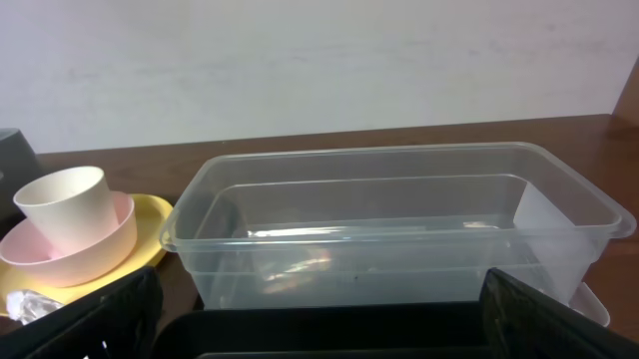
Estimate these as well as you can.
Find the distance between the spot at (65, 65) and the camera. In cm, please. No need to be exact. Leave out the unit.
56
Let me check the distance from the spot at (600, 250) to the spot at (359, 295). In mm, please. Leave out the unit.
165
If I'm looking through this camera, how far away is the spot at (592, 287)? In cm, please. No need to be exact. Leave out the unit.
28
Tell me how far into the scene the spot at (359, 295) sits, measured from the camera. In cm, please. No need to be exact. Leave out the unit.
24
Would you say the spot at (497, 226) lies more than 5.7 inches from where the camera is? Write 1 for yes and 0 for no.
1
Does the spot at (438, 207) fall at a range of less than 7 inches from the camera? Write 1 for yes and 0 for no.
0
